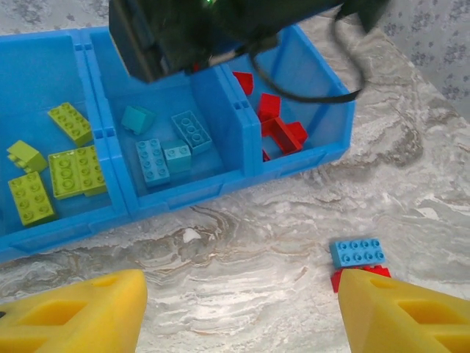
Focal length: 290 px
(1) After a 90-degree counterclockwise rotation of the image, is the light-blue lego located at (360, 251) positioned above or below the yellow-green studded plastic brick located at (26, 158)?
[A] above
[B] below
Solution: [A]
(2) From the wrist camera's view, if the gripper slides right, is it moving toward or away from the yellow-green lego located at (72, 123)?
[A] away from
[B] toward
Solution: [A]
(3) Which would a vertical shutter slit moving right-to-left across the frame expose last, the light-blue lego located at (360, 251) or the yellow-green studded plastic brick located at (26, 158)?
[A] the light-blue lego
[B] the yellow-green studded plastic brick
Solution: [B]
